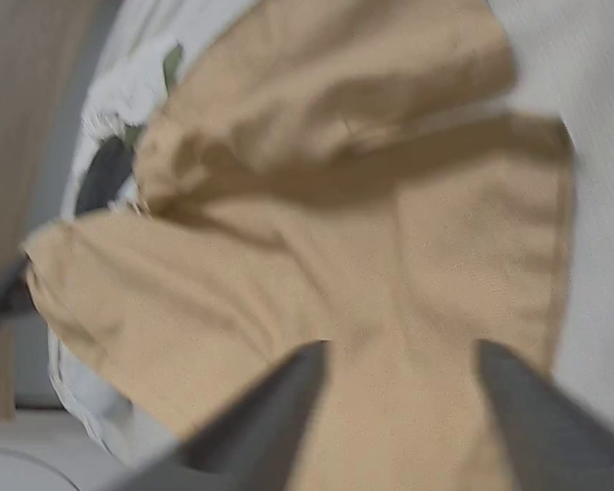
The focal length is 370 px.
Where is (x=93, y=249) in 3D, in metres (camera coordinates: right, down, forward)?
(-0.214, 0.012, 0.362)

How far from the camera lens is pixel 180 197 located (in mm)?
339

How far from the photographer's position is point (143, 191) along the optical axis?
361 mm

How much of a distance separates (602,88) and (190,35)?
569 millimetres

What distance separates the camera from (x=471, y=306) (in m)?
0.177

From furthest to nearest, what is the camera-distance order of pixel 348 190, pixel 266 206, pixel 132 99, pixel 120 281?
pixel 132 99 → pixel 120 281 → pixel 266 206 → pixel 348 190

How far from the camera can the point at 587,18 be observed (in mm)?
127

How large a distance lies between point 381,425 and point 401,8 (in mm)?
262

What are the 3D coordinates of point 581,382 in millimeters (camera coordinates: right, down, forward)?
(115, 68, 135)

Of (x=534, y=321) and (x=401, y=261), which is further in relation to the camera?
(x=401, y=261)

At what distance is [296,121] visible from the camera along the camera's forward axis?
0.218 m

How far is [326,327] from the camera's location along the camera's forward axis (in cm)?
24.9

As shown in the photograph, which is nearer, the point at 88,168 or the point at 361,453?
the point at 361,453

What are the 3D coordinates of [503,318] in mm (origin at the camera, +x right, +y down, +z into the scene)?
(92, 39, 164)

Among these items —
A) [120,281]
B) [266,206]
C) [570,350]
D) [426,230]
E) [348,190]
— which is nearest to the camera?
[570,350]

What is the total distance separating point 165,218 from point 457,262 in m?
0.291

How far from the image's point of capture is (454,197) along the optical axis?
18.7 cm

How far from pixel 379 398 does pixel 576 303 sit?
123 millimetres

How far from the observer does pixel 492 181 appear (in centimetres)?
17.0

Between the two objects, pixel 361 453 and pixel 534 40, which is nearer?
pixel 534 40

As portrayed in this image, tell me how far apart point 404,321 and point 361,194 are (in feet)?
0.271

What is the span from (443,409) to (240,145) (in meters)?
0.206

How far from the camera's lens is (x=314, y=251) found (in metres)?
0.262
